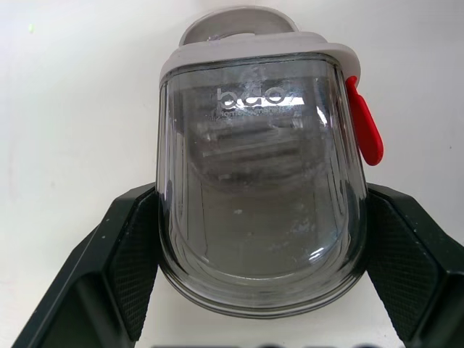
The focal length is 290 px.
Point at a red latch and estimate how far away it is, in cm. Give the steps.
Position in the image: (370, 141)
Endpoints: (346, 80), (378, 163)
Apparent size = sqrt((378 - 346)^2 + (163 - 80)^2) = 89 px
True size ≈ 3.0 cm
Depth = focal length * true size / apparent size = 290 * 3.0 / 89 = 9.8 cm
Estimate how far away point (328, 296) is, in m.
0.077
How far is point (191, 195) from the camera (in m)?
0.084
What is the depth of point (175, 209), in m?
0.083
